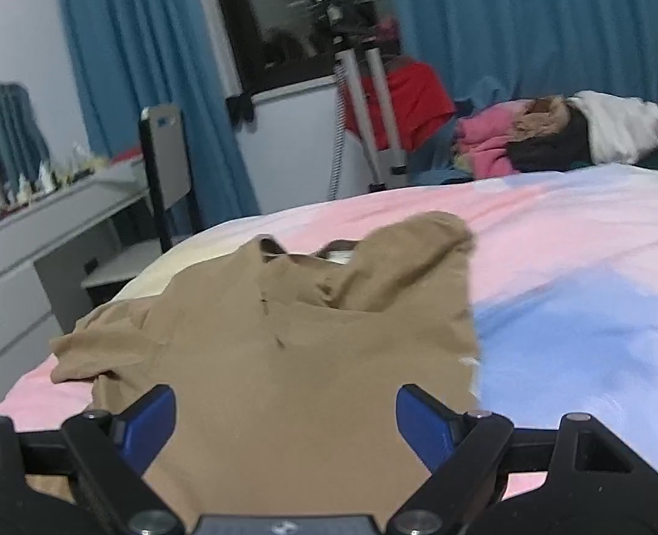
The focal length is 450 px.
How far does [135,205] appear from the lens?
6.197 feet

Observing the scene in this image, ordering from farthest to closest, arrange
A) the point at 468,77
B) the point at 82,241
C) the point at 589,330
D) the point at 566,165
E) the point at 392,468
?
the point at 82,241, the point at 468,77, the point at 566,165, the point at 589,330, the point at 392,468

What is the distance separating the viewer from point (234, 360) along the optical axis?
0.398 metres

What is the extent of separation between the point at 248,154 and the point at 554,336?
1.688 metres

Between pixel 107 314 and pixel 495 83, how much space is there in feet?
4.727

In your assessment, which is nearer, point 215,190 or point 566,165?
point 566,165

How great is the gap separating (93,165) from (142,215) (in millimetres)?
355

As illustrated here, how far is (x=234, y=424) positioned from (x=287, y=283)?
0.167 meters

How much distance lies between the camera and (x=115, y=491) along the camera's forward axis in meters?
0.060

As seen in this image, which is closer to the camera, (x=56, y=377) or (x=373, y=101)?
(x=56, y=377)

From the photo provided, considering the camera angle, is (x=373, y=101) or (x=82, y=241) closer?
(x=373, y=101)

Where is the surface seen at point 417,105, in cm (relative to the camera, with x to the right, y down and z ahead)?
(26.9, -48.3, 128.9)

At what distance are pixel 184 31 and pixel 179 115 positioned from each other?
1.291 ft

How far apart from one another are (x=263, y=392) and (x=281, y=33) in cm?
182.5

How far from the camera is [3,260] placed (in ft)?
3.399

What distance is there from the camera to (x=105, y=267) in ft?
5.299

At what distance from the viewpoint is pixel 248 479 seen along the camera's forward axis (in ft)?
0.892

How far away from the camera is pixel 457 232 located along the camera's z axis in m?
0.462

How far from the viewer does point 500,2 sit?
132.1 cm

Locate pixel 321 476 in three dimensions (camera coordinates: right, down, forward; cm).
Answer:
(-0.3, 12.8, 26.0)

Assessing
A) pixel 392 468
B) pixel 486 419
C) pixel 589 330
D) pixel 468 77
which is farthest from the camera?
pixel 468 77

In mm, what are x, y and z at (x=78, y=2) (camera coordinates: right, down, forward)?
(-1115, -1243, 1608)

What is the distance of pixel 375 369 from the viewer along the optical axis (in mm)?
351
